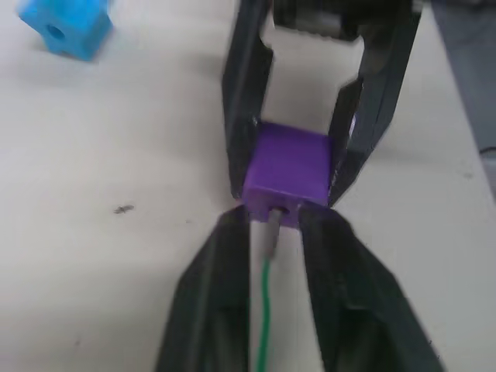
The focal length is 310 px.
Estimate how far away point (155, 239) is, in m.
0.115
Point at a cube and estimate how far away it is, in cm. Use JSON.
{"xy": [73, 27], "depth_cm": 13.2}
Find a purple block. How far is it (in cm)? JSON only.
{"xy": [290, 167], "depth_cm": 10.4}
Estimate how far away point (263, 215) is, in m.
0.112
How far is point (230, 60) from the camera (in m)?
0.100
